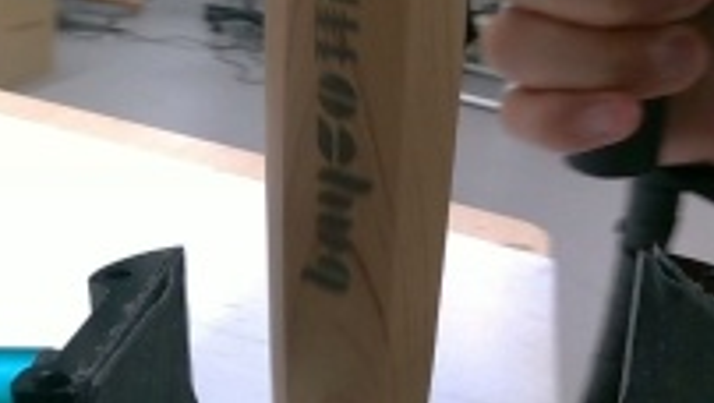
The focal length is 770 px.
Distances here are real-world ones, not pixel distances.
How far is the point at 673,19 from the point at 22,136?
1.643 feet

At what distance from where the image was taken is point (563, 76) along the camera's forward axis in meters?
0.18

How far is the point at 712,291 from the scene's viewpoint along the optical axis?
89 millimetres

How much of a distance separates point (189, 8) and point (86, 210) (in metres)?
3.68

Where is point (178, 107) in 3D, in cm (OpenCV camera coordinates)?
(-61.9, -32.0, 267.7)

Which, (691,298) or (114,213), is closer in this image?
(691,298)

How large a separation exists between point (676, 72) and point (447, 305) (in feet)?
0.94

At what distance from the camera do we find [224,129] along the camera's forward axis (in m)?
2.56

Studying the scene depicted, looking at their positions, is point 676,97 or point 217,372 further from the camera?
point 217,372

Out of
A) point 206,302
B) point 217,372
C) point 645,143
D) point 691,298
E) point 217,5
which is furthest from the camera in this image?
point 217,5

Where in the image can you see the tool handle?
(372, 164)

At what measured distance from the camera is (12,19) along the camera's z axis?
2.52 metres

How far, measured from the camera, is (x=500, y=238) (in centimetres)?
55.5

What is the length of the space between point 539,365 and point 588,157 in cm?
23.6

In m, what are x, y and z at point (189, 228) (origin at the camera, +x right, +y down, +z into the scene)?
(-0.103, 0.017, 0.470)

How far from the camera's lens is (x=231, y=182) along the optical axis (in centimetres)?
55.4

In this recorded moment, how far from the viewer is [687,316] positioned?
91 millimetres

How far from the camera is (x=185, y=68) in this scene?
3.16 meters
